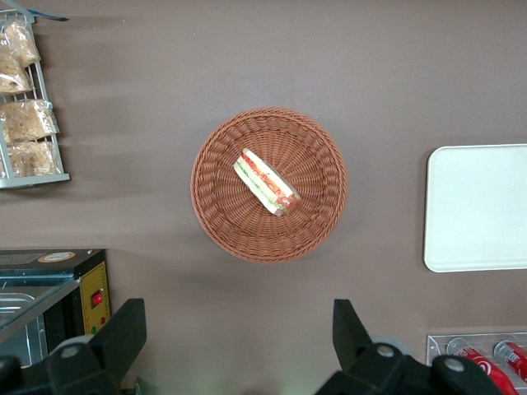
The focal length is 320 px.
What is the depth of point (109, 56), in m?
0.579
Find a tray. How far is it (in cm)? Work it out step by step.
Pixel: (476, 188)
Edge pixels: (475, 146), (475, 270)
Apparent span = 270 - 146 = 124 px
True span: about 25.4 cm
Depth = focal length * true span / apparent span = 320 * 25.4 / 124 = 65.5 cm
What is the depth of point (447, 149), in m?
0.612
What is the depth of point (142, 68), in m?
0.584
